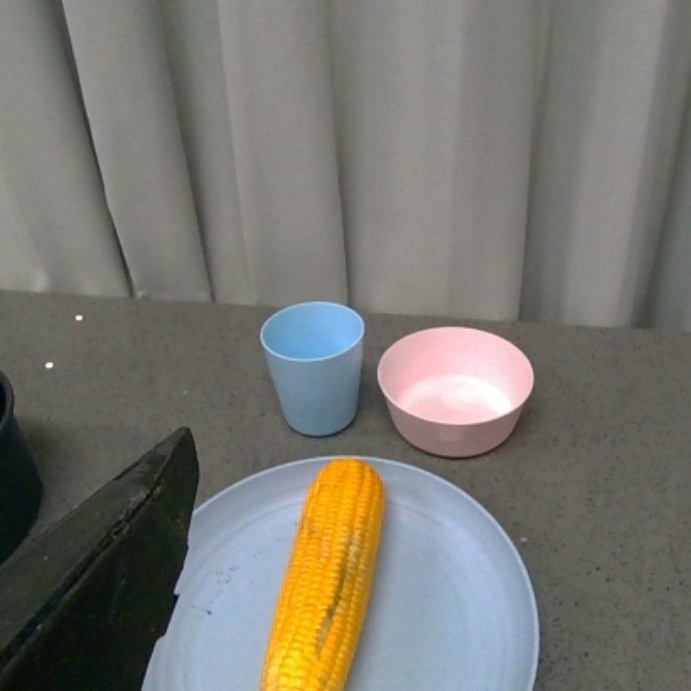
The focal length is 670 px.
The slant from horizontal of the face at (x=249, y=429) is 0 degrees.
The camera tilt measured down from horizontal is 35 degrees.
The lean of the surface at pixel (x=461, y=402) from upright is 86 degrees.
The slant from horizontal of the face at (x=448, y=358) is 69 degrees.
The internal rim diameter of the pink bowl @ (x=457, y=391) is 11cm.
